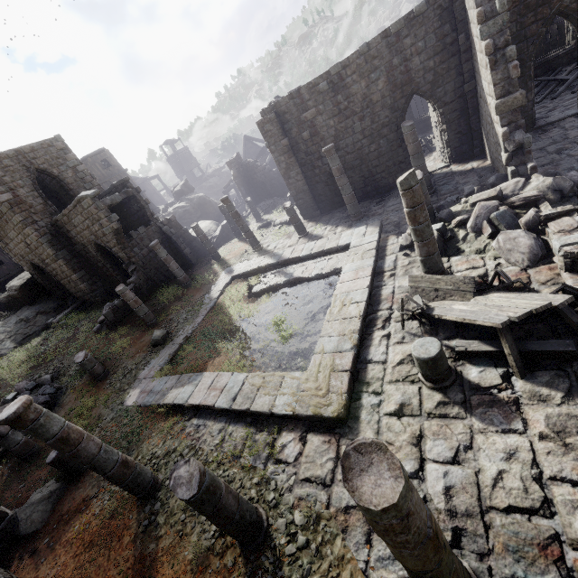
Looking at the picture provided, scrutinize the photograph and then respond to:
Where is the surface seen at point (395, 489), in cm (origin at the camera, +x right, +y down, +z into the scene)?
(81, 152, 220)

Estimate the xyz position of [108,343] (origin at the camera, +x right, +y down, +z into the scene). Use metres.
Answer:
(-9.49, 2.88, 15.22)

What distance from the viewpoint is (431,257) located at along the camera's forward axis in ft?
26.5

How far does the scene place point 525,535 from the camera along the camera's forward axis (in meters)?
3.92

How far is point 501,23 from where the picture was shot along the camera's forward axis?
27.9 ft

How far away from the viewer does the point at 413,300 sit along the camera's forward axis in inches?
290

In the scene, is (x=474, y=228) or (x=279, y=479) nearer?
(x=279, y=479)

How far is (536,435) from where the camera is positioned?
4695mm

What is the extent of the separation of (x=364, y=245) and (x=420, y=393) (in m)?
7.09

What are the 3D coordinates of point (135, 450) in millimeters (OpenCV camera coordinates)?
(-4750, 4972, 8914)

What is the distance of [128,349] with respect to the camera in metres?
14.4

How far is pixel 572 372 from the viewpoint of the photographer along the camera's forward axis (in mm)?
5113

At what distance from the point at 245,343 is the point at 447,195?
10013 millimetres

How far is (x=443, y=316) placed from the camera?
265 inches

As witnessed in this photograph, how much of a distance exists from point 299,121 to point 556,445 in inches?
666

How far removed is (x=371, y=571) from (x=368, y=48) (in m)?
18.0

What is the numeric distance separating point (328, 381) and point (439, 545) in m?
4.59

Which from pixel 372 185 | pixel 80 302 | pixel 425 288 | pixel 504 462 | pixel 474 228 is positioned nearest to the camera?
pixel 504 462

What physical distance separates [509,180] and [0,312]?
34.1 meters

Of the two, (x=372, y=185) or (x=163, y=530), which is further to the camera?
(x=372, y=185)

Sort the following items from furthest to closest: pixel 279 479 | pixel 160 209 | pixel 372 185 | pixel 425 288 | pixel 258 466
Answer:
pixel 160 209
pixel 372 185
pixel 425 288
pixel 258 466
pixel 279 479

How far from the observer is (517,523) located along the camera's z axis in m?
4.04
